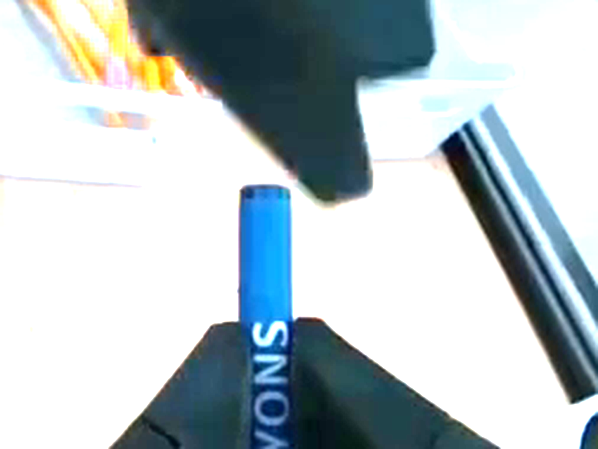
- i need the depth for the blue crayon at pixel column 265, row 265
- about 0.105 m
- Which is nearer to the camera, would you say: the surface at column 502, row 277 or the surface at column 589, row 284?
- the surface at column 502, row 277
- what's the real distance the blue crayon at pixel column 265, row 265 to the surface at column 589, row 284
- about 1.881 m
